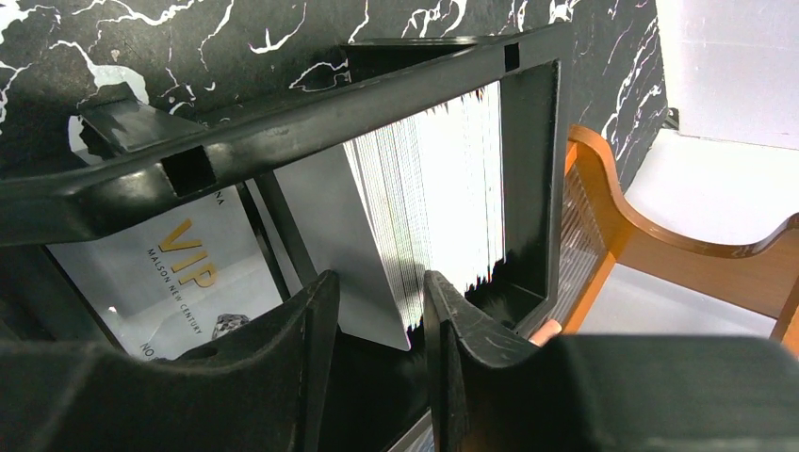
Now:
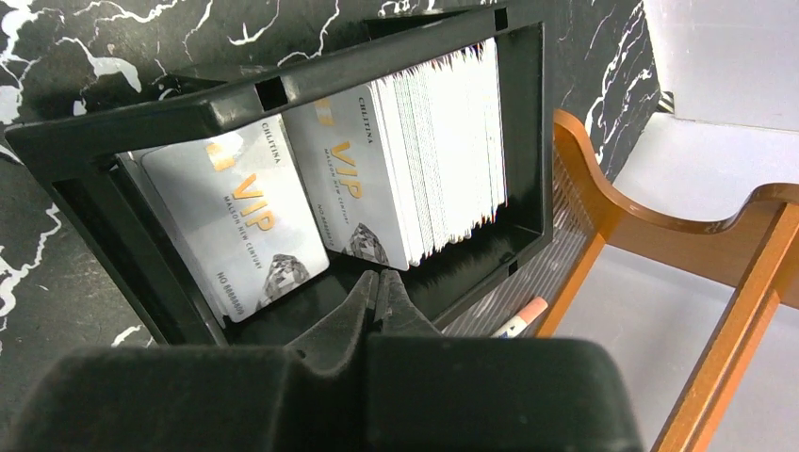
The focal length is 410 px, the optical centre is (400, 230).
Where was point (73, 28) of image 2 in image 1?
[72, 30]
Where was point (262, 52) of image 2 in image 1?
[285, 62]
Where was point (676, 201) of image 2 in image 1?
[685, 220]
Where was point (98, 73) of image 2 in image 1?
[99, 84]
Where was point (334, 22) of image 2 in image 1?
[364, 30]
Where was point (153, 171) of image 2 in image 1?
hidden
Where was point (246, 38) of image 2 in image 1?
[268, 46]
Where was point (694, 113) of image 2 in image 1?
[700, 130]
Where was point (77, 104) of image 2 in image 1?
[73, 119]
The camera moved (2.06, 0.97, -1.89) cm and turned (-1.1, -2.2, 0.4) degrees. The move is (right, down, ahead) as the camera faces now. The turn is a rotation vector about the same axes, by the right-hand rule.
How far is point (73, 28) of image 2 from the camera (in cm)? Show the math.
In image 1: (72, 30)
Lens distortion: small
Without the rotation = (72, 30) rotated by (1.1, 2.2, -0.4) degrees = (93, 28)
Shift in x = 93 − 73 = 20 px
Pixels from centre = 93 − 400 = -307 px
Depth = (focal length × move right − pixels from centre × move ahead) ÷ shift = (410 × 2.06 − (-307) × (-1.89)) ÷ 20 = (844.6 − 580.23) ÷ 20 = 264.37 ÷ 20 = 13.2 cm
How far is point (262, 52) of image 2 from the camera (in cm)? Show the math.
In image 1: (285, 62)
Lens distortion: small
Without the rotation = (285, 62) rotated by (1.1, 2.2, -0.4) degrees = (300, 55)
Shift in x = 300 − 262 = 38 px
Pixels from centre = 300 − 400 = -100 px
Depth = (focal length × move right − pixels from centre × move ahead) ÷ shift = (410 × 2.06 − (-100) × (-1.89)) ÷ 38 = (844.6 − 189) ÷ 38 = 655.6 ÷ 38 = 17.3 cm
